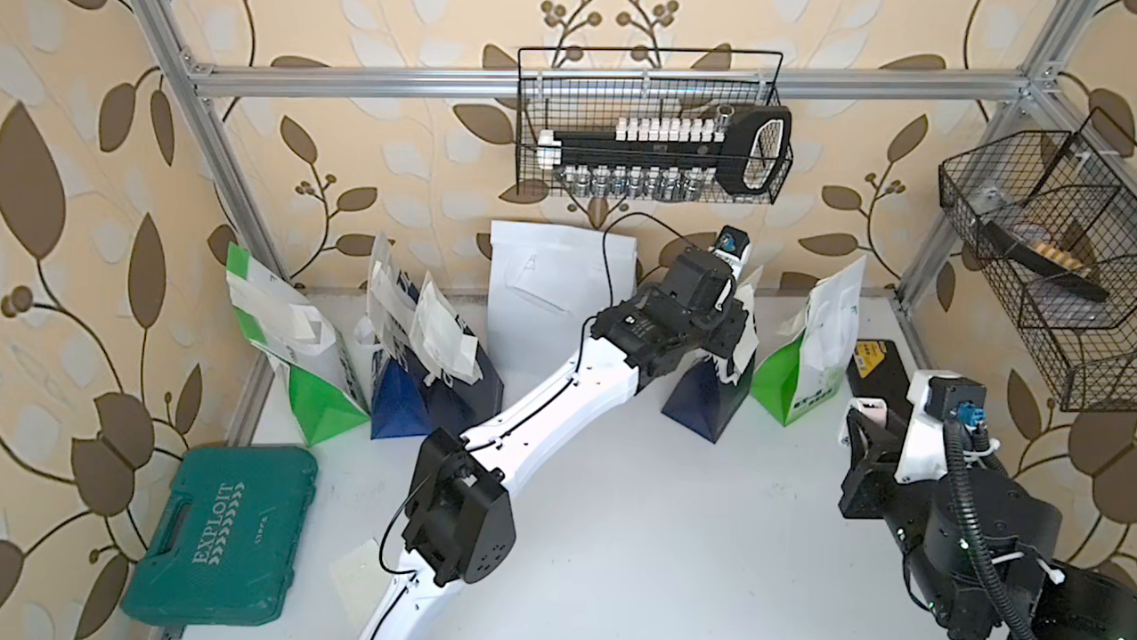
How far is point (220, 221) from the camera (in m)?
1.083
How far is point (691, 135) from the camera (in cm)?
83.7
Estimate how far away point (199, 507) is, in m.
0.909
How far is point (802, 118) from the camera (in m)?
0.992
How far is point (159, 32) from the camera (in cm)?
87.2
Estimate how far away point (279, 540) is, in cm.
87.9
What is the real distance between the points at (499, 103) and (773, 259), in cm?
57.0
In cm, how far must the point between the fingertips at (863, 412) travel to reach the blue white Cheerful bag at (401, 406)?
65.5
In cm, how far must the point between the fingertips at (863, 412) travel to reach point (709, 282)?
19.3
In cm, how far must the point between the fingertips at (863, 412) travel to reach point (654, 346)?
20.6
